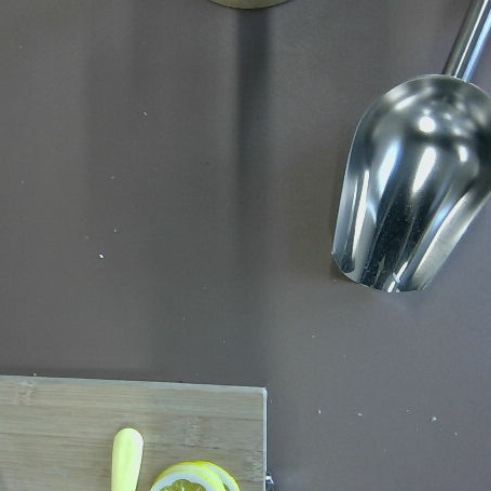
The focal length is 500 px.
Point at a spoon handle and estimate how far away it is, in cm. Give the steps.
Pixel: (479, 21)
Opposite edges: (458, 31), (485, 42)
Apparent size = √((485 − 458)² + (42 − 31)²) = 29 px
Physical size ≈ 1.9 cm
Distance from the camera = focal length × physical size / apparent size = 500 × 1.9 / 29 = 32.8 cm
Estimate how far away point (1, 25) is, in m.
0.419
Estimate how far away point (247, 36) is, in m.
0.388
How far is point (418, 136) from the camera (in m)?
0.339
